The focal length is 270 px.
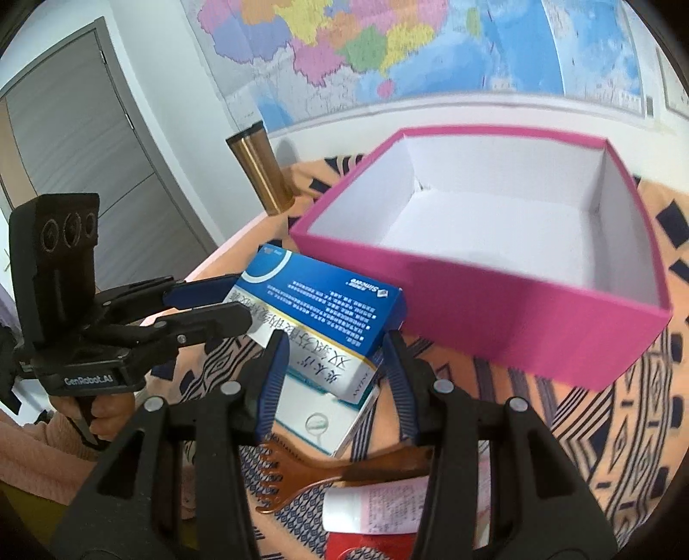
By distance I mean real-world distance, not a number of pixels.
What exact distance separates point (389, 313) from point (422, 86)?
0.36 meters

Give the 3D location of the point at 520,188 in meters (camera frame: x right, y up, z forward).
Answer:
(0.245, 0.109, 0.275)

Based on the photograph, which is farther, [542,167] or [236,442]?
[542,167]

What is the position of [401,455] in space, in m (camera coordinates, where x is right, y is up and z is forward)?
(0.046, -0.125, 0.145)

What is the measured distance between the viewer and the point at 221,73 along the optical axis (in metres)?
0.52

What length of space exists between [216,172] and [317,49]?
0.74 m

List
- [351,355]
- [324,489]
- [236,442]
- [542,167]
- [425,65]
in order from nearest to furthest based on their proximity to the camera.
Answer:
[236,442] < [351,355] < [324,489] < [542,167] < [425,65]

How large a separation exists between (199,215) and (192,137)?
1.799 ft

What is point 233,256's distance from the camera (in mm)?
471

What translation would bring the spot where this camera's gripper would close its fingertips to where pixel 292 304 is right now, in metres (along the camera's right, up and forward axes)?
(-0.024, 0.018, 0.016)

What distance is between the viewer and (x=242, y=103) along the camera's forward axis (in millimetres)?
567

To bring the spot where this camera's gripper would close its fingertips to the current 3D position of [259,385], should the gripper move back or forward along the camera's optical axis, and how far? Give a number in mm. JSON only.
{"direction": "back", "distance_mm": 50}

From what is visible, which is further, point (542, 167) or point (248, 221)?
point (248, 221)

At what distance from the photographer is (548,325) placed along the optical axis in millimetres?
113

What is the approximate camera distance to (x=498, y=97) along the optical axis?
24.8cm

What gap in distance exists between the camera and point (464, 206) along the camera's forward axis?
0.32 m

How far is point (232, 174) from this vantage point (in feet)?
2.87

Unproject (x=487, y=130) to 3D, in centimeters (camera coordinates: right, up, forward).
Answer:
(18.7, 17.2, 25.3)

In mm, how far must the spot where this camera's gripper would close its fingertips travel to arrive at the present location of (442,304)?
82

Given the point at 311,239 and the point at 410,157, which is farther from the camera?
the point at 410,157

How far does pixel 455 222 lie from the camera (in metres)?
0.31

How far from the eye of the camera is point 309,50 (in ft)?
1.18

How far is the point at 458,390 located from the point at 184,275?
154.2 cm

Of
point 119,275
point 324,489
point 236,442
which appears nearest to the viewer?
point 236,442

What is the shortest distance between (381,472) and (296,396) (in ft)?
0.31

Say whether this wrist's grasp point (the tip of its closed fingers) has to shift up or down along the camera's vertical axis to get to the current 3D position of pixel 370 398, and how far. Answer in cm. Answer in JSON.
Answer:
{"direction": "down", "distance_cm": 6.2}

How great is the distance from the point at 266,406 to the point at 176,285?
0.429 ft
